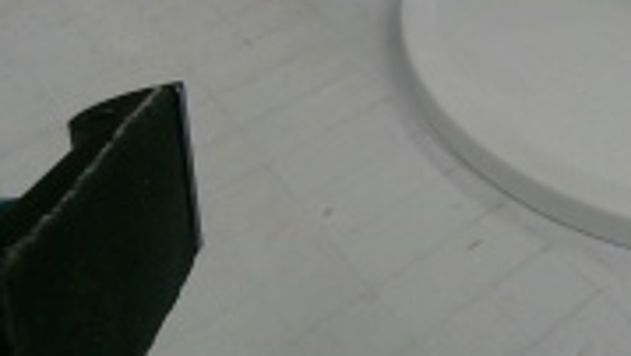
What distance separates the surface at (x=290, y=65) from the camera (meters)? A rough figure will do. 0.28 m
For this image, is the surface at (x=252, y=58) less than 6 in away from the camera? no
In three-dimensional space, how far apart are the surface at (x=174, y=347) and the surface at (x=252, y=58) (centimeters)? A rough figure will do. 11 cm
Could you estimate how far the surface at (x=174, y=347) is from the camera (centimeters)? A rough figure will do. 21 cm
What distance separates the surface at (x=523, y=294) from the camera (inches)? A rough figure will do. 8 in
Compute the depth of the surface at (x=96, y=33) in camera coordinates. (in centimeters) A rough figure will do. 30 cm
